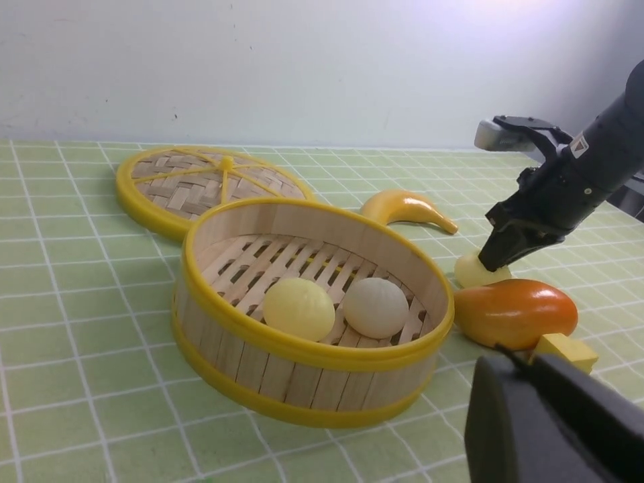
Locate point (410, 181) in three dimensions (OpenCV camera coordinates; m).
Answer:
(0.130, -0.088, 0.900)

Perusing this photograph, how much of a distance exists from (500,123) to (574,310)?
18.5cm

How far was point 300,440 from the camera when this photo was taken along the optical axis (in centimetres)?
40.3

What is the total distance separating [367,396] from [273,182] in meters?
0.340

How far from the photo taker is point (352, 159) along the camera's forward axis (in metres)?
0.920

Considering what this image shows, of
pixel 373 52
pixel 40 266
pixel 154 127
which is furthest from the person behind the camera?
pixel 373 52

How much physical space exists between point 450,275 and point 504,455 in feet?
1.924

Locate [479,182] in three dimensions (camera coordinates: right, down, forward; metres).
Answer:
(0.251, -0.094, 0.985)

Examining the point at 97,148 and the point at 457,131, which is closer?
the point at 97,148

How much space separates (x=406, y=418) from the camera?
449 mm

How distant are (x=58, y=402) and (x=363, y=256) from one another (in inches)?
12.01

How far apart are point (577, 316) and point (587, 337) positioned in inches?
3.06

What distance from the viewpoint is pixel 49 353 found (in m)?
0.407

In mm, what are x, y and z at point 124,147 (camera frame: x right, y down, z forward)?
(-243, -116, 736)

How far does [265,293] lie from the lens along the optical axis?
17.74 inches

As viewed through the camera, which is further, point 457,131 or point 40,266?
point 457,131

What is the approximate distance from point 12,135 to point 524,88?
845mm

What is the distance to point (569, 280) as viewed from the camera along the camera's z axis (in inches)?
29.37

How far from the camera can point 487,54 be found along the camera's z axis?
101.0 cm

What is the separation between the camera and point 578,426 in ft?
0.312

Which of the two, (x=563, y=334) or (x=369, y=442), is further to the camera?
(x=563, y=334)

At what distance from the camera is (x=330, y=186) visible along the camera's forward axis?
802 millimetres

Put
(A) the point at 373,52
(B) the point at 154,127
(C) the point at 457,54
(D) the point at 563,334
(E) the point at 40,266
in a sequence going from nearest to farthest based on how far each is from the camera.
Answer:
(E) the point at 40,266, (D) the point at 563,334, (B) the point at 154,127, (A) the point at 373,52, (C) the point at 457,54
